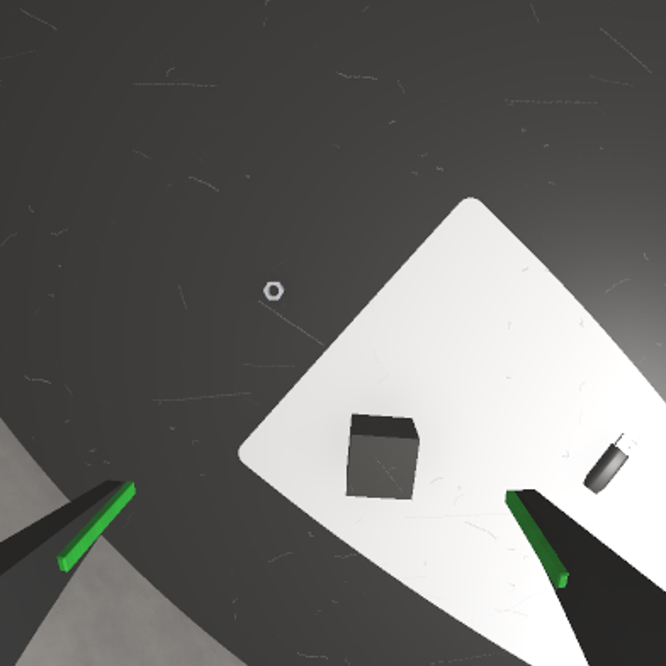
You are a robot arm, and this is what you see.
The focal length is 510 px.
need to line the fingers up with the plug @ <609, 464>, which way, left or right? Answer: right
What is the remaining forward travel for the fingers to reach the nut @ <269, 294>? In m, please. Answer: 0.145
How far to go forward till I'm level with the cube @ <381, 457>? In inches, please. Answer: 4.5
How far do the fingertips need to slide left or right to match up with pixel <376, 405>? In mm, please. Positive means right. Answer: +24
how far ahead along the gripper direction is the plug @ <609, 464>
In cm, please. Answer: 14.0
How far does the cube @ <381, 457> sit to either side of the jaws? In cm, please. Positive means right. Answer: +2.5
